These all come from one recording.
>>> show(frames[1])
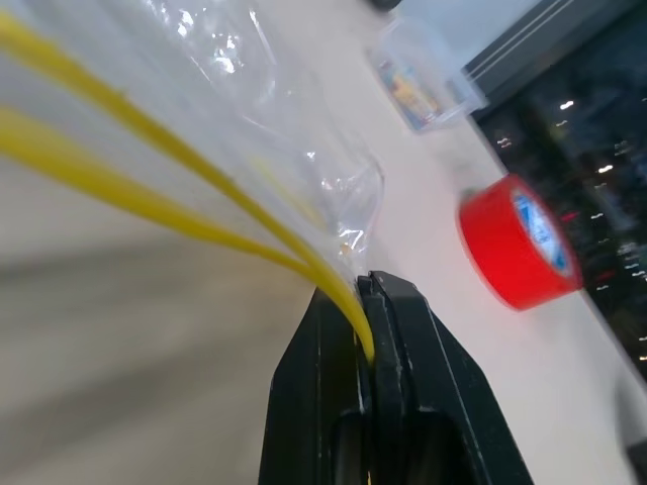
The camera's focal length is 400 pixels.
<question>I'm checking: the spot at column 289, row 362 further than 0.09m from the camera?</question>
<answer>no</answer>
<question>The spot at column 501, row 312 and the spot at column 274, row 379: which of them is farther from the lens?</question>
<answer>the spot at column 501, row 312</answer>
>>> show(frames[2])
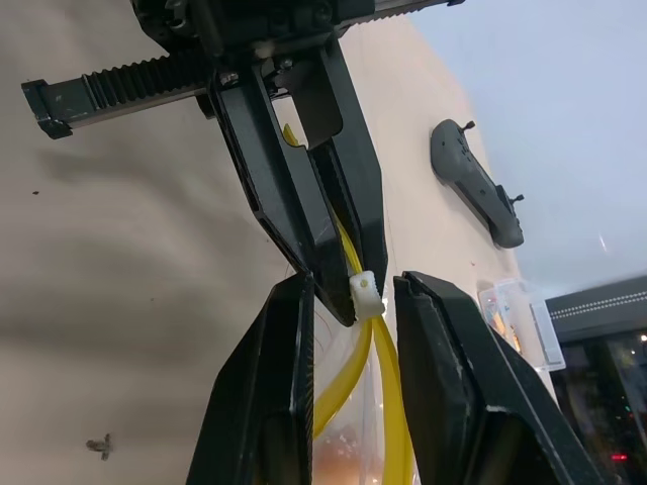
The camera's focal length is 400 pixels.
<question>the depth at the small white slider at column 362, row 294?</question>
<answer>0.106m</answer>
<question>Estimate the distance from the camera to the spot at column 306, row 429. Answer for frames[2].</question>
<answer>0.063m</answer>
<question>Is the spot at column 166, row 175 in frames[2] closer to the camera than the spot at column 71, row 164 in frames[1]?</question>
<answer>no</answer>
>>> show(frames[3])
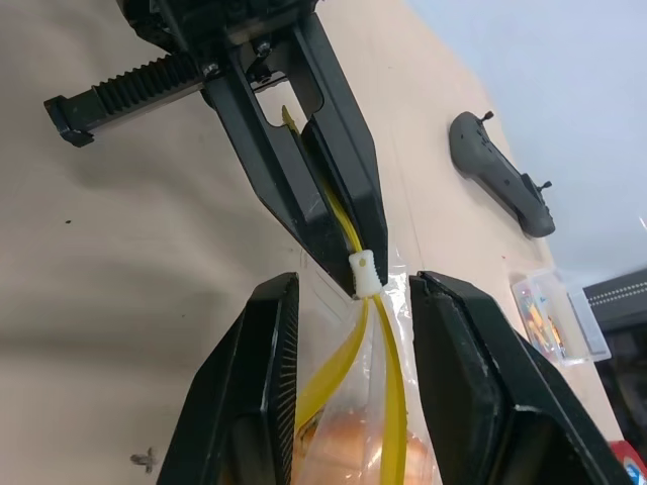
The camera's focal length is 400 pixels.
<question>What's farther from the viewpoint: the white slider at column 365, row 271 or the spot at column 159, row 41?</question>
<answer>the spot at column 159, row 41</answer>
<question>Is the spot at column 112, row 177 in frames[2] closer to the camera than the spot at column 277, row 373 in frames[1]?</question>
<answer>no</answer>
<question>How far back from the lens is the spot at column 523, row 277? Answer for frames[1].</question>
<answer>0.308m</answer>
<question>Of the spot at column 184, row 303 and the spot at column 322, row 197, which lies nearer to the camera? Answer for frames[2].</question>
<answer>the spot at column 322, row 197</answer>
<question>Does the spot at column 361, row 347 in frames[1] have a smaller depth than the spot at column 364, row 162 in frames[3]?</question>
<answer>yes</answer>
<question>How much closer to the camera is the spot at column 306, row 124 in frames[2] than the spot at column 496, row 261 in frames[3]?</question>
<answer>0.310m</answer>
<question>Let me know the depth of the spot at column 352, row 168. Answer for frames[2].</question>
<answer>0.108m</answer>
